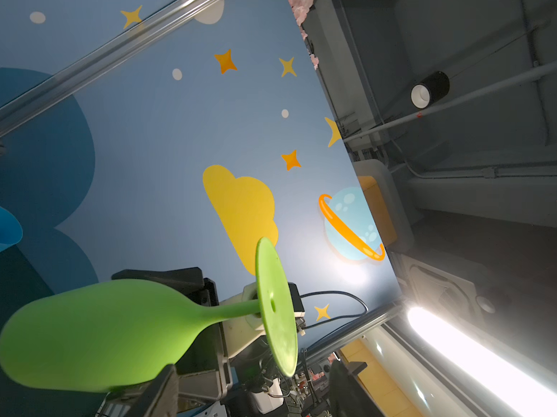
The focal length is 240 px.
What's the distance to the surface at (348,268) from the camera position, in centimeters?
Roughly 83.9 cm from the viewpoint.

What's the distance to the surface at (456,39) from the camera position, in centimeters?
Roughly 241.6 cm from the viewpoint.

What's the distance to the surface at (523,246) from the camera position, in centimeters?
Roughly 243.4 cm from the viewpoint.

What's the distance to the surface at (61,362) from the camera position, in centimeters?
Roughly 11.4 cm from the viewpoint.

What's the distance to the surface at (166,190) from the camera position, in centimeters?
Roughly 68.4 cm from the viewpoint.

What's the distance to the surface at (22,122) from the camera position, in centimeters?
Roughly 57.8 cm from the viewpoint.

